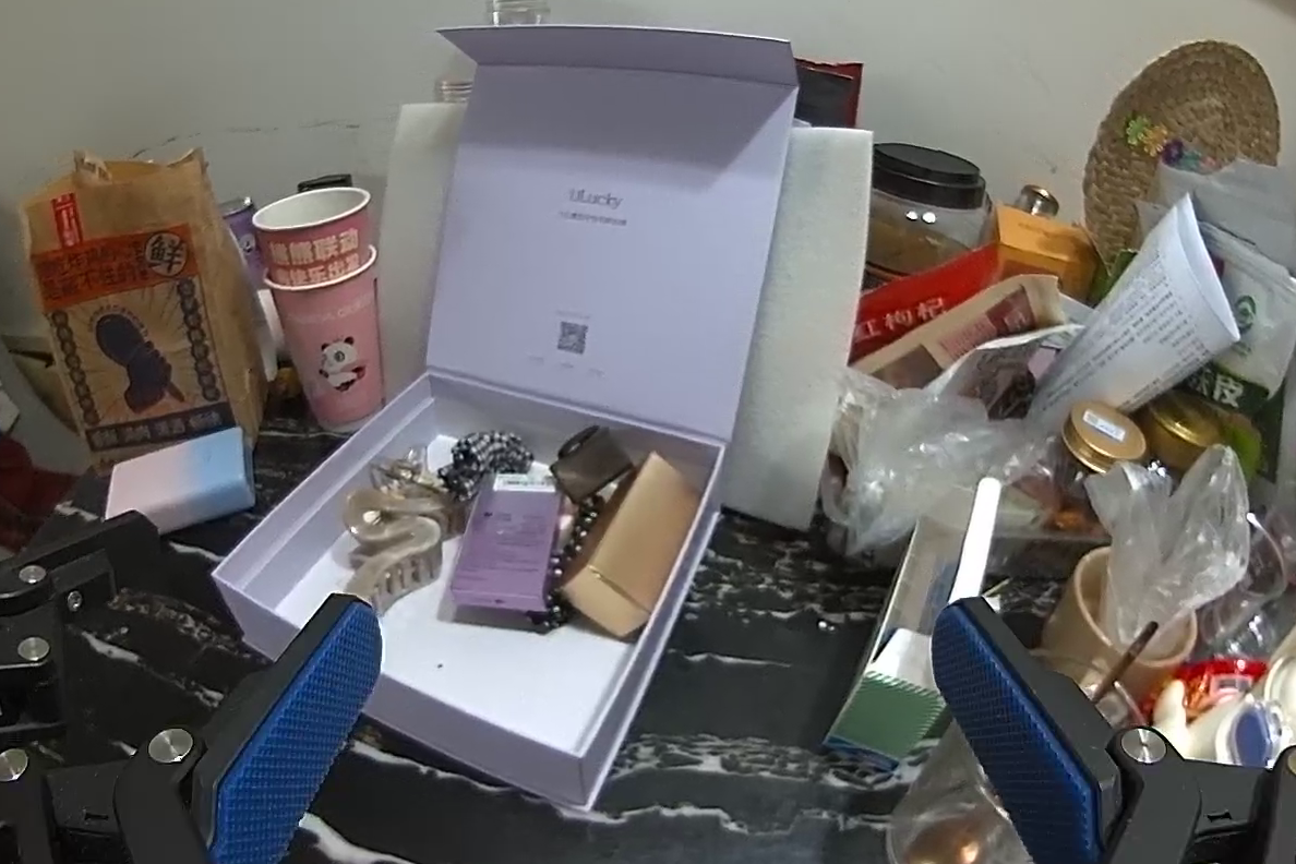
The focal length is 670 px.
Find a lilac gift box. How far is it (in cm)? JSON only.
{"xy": [279, 542], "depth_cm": 34.5}
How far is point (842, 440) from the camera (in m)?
0.399
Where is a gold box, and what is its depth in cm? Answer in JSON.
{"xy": [634, 548], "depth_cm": 35.3}
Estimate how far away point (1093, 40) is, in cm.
49.6
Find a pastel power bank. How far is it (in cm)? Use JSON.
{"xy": [181, 482], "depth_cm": 38.4}
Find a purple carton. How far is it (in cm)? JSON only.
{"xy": [508, 542], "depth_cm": 36.1}
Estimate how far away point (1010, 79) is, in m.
0.536
